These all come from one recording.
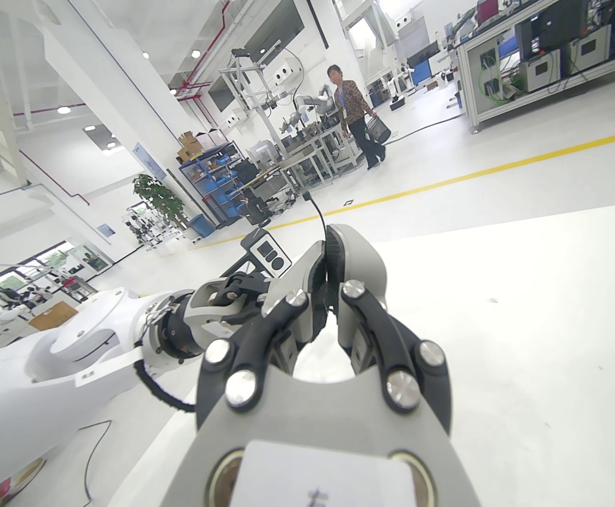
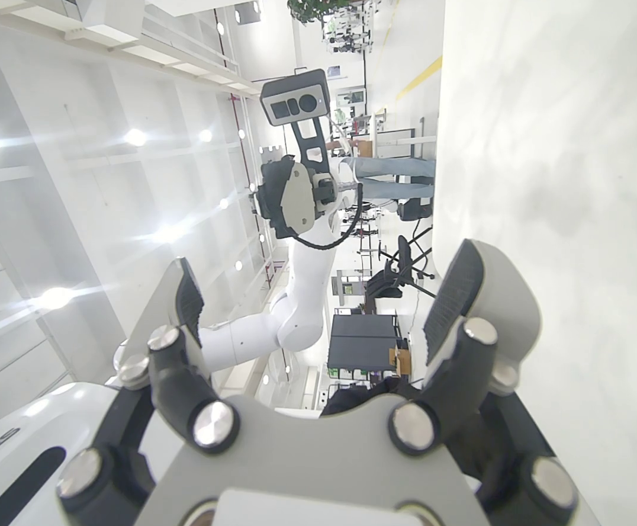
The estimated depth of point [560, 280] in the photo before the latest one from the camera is 1 foot.
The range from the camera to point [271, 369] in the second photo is 20 feet.
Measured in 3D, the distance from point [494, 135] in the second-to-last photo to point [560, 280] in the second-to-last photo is 9 feet.
